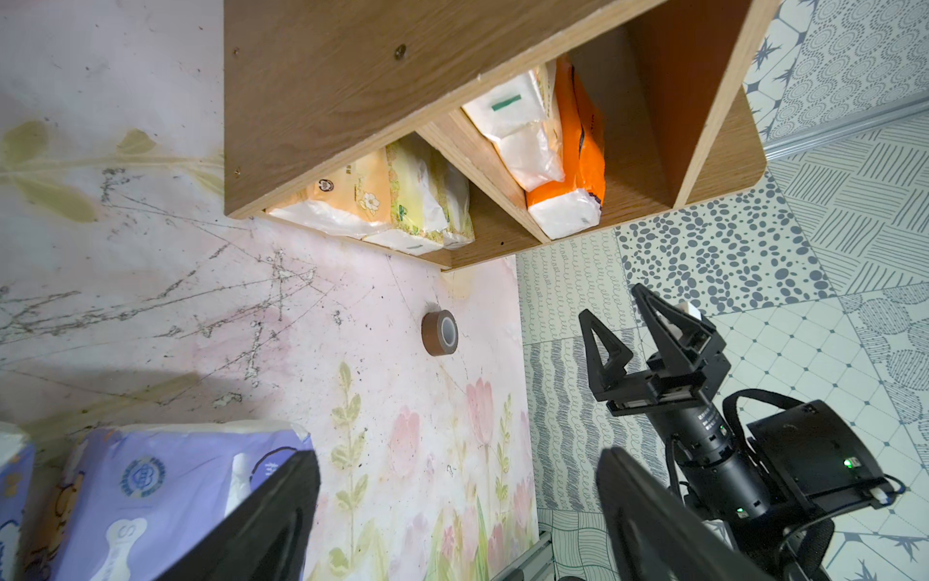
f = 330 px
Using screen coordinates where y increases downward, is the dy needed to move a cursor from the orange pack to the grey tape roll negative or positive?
Positive
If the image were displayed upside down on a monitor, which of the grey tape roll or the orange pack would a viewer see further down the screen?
The orange pack
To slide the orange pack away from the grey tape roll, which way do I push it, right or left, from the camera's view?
Right
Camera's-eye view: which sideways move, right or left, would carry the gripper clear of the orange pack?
Left
